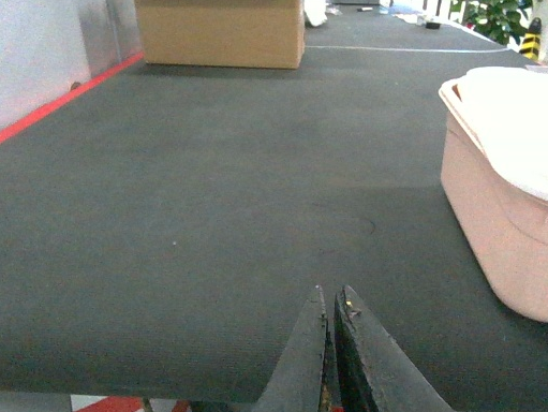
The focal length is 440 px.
What's the range from the camera to the box located at (543,229)? I need it in centimetres.
32.7 centimetres.
What's the range from the camera to point (39,238)? I need it in centimetres.
52.8 centimetres.
What's the range from the camera to point (277,329)? I need it in centimetres.
40.2 centimetres.
What's the range from the camera to point (63,56)? I need it in centimetres.
106.4 centimetres.
What's the range from the camera to point (172,133)? I need it in centimetres.
82.6 centimetres.
What's the range from the camera to point (256,138)? I need it in centimetres.
79.5 centimetres.
